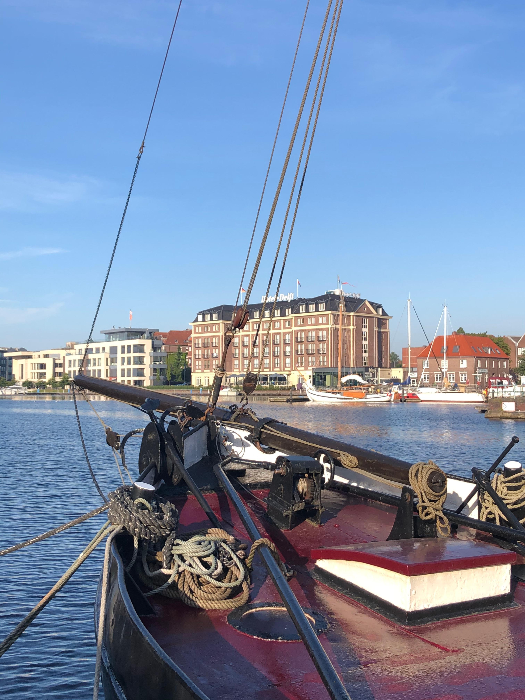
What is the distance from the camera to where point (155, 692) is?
333 centimetres

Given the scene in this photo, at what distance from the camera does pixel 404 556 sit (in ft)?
13.6

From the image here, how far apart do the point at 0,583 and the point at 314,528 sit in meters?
6.38

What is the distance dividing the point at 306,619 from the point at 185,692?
0.71 metres

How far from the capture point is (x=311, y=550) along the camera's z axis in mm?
4980

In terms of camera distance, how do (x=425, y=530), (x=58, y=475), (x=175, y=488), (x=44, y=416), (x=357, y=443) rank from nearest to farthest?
(x=425, y=530) < (x=175, y=488) < (x=58, y=475) < (x=357, y=443) < (x=44, y=416)

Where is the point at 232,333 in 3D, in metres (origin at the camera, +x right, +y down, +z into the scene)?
(-0.49, -0.26, 9.57)

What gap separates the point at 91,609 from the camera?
8945mm

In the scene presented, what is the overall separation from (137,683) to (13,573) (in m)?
7.86

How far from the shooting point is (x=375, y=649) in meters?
3.70

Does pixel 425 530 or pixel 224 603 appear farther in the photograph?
pixel 425 530

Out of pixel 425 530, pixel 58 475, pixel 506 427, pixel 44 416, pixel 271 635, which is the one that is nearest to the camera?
pixel 271 635

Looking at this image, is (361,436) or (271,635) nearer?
(271,635)

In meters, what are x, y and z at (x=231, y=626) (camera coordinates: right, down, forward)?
(-0.21, 1.89, 4.07)

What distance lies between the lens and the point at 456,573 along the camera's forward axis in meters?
4.09

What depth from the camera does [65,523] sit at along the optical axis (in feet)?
47.0

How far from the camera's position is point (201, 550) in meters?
4.36

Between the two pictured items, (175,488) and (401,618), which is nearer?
(401,618)

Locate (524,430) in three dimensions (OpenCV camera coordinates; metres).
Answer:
(20.26, 6.25, 46.16)

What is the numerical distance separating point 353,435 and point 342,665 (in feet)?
127

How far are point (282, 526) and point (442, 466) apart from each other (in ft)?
74.1

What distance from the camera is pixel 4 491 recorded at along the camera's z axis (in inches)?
722

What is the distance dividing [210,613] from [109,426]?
1810 inches
